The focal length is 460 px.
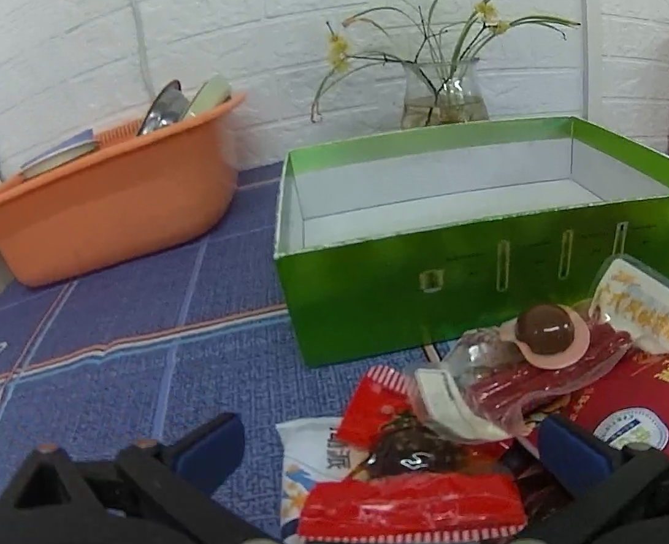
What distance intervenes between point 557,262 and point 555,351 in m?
0.075

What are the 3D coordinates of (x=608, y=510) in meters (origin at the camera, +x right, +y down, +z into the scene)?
(0.045, 0.040, 0.058)

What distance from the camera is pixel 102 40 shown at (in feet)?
1.741

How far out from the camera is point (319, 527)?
4.69 inches

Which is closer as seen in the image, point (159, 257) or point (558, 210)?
point (558, 210)

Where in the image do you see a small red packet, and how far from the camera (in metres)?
(414, 503), 0.120 metres

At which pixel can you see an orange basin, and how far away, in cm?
(118, 205), 38.9 cm

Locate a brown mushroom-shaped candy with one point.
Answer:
[548, 332]

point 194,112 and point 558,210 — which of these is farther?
point 194,112

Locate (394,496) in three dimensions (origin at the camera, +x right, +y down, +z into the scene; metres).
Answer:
(0.017, 0.067, 0.124)

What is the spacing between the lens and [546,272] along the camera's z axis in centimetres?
22.8

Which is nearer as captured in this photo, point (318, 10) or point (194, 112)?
point (194, 112)

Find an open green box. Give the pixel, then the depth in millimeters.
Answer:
(498, 292), 232 millimeters

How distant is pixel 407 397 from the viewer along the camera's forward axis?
0.567ft

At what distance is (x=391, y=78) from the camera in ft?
2.009

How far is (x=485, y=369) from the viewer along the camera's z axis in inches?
6.88

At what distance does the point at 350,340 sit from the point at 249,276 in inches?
5.55

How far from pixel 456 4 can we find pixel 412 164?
345 millimetres

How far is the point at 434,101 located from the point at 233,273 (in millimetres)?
325

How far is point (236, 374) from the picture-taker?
0.832ft

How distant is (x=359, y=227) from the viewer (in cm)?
39.5
